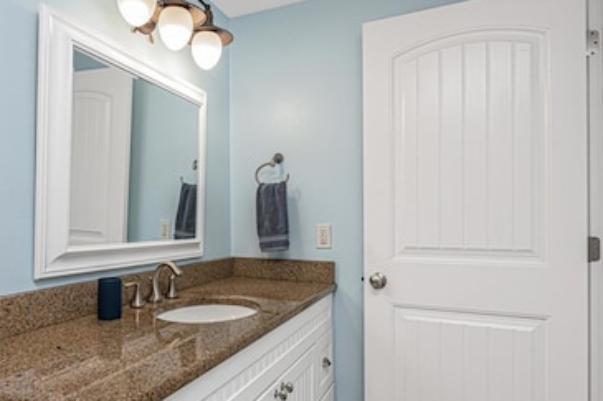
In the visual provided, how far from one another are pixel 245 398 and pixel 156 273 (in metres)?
0.65

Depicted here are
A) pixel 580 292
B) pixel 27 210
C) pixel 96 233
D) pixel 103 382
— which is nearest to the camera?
pixel 103 382

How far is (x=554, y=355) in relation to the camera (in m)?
1.77

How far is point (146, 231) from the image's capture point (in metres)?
1.60

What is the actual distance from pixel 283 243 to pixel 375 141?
605mm

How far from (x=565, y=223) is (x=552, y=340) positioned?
1.40ft

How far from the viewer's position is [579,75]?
178 cm

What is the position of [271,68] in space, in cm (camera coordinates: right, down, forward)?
(-17, -66, 226)

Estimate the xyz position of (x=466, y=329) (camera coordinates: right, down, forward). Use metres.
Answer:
(0.62, 0.51, 1.86)

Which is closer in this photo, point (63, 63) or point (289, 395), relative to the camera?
point (63, 63)

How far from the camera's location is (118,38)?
1471 millimetres

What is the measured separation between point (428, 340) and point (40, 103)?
1667 millimetres

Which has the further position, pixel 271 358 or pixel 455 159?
pixel 455 159

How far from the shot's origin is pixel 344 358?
209 cm

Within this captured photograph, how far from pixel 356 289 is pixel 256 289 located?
47 centimetres

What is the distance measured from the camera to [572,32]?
5.90ft

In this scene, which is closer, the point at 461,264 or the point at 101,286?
the point at 101,286

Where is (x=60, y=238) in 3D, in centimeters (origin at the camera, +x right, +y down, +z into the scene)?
(-70, 11, 118)

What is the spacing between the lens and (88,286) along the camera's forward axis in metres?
1.29

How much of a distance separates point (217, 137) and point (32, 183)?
1147mm

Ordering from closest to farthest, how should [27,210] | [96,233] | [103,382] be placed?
[103,382], [27,210], [96,233]

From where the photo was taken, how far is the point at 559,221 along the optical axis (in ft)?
5.82

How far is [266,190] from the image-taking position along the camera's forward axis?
2.12 meters
